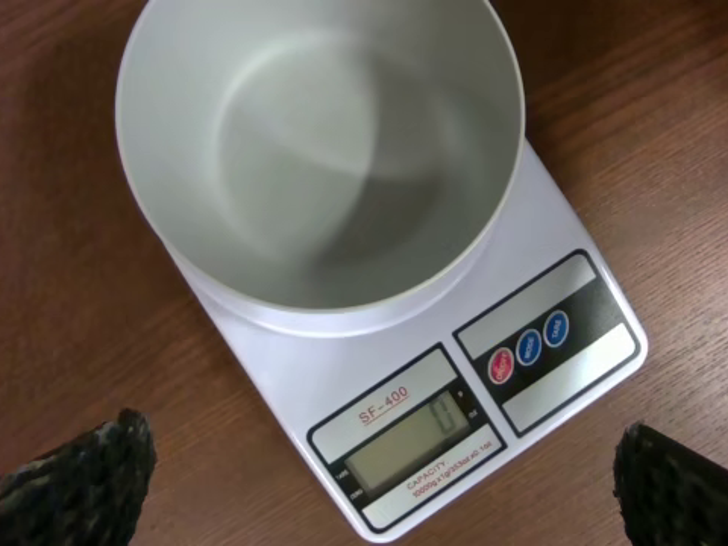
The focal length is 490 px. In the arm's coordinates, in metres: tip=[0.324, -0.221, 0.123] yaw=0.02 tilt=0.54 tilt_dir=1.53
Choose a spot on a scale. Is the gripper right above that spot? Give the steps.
Scale: at (411, 404)
Spot straight below the gripper: (382, 376)
Gap right in the picture ≈ 0.013 m
Gap up in the picture ≈ -0.012 m
Picture right, in the arm's axes = (cos(yaw), sin(yaw)) = (cos(0.02), sin(0.02)) = (1.000, 0.020)
Picture up, in the arm's axes = (-sin(yaw), cos(yaw)) = (-0.020, 1.000)
Move = gap right * picture right + gap up * picture up = 0.013 * (1.000, 0.020) + (-0.012) * (-0.020, 1.000) = (0.013, -0.012) m
New position = tip + move = (0.324, -0.221) + (0.013, -0.012) = (0.337, -0.233) m
Distance to move = sqrt(0.013^2 + (-0.012)^2) = 0.018 m
Lined up (within 0.02 m)? 0.018 < 0.02, so yes
